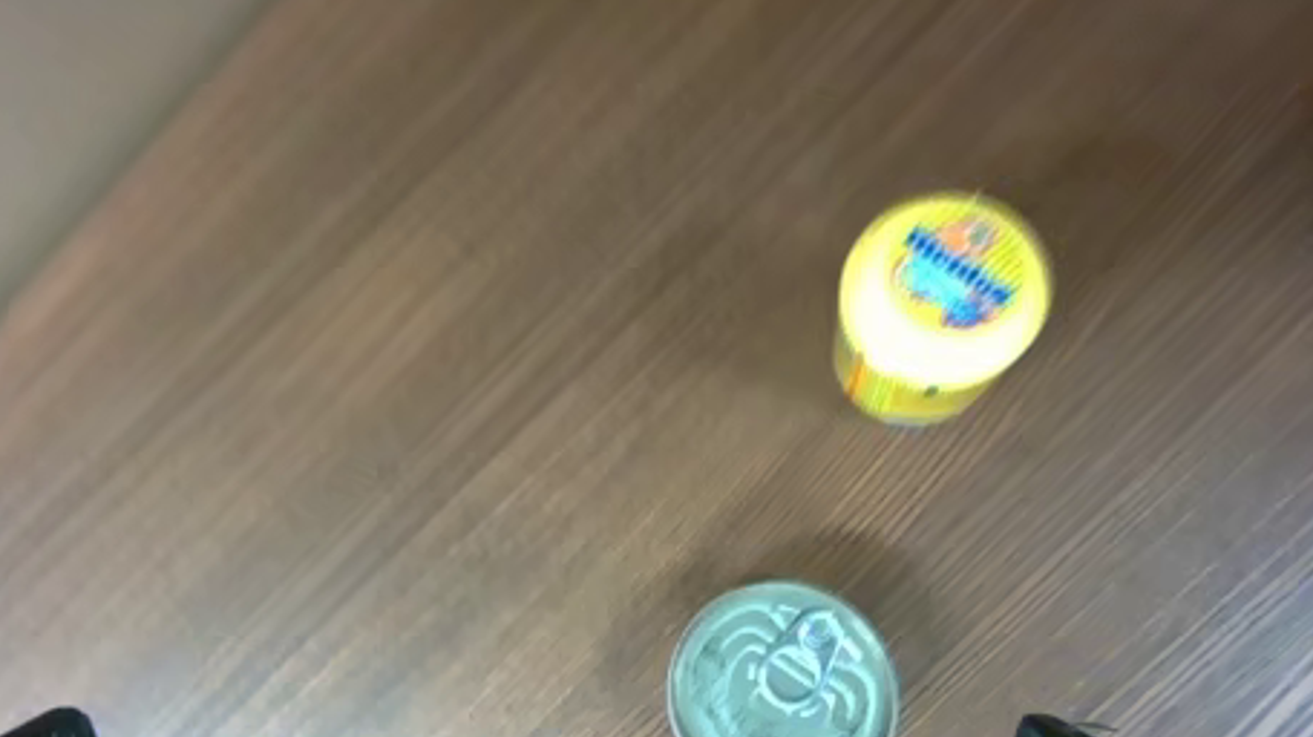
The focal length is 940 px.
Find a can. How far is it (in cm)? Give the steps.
Location: (948, 286)
Edges: (862, 234), (1000, 373)
Size in pixels = sqrt((1000 - 862)**2 + (373 - 234)**2) = 196 px
True size ~ 5.5 cm
Depth = focal length * true size / size in pixels = 940 * 5.5 / 196 = 26.4 cm
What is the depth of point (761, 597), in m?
0.325
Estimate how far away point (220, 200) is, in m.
0.447
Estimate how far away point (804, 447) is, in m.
0.358
